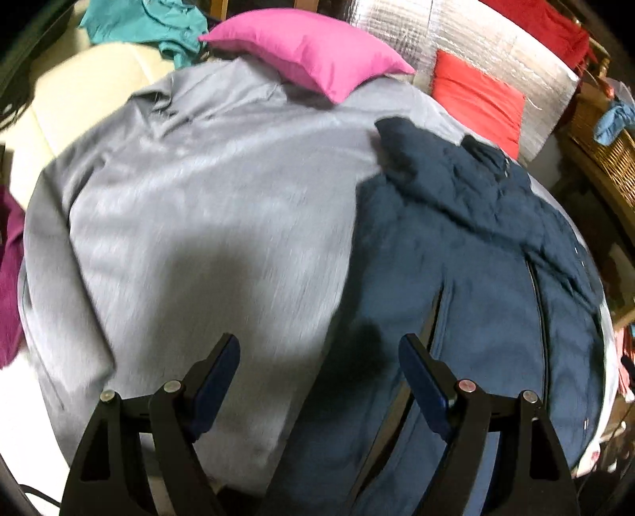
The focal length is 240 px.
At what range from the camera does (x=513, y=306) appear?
0.175m

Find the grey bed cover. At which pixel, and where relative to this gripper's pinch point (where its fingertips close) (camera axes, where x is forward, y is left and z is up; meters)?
(190,222), offset (0.051, 0.106, 0.077)

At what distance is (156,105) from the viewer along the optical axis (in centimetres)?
27.4

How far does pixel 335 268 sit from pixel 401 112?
0.453 metres

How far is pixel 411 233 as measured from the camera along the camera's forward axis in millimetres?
187

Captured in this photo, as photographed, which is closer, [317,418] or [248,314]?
[317,418]

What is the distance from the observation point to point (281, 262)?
17.0cm

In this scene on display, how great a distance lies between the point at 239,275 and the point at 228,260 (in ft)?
0.054

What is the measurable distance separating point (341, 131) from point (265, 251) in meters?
0.246

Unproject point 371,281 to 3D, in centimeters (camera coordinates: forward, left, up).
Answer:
(15.5, -3.5, -0.6)

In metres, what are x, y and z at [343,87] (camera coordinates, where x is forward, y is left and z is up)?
(0.315, -0.044, 0.305)

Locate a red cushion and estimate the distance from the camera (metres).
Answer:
[476, 99], 0.536 metres

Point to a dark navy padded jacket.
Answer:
(468,270)

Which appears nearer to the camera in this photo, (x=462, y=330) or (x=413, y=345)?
(x=413, y=345)

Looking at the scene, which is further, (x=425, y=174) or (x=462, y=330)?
(x=425, y=174)

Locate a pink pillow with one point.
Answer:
[310,47]

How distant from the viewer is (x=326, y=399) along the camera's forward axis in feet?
0.402

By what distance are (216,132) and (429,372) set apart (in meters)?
0.352

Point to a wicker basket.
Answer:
[603, 155]

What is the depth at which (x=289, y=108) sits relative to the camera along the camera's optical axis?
35.6 centimetres

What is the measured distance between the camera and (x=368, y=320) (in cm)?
14.0

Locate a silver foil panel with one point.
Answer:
(456,35)

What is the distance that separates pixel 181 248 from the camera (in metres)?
0.167
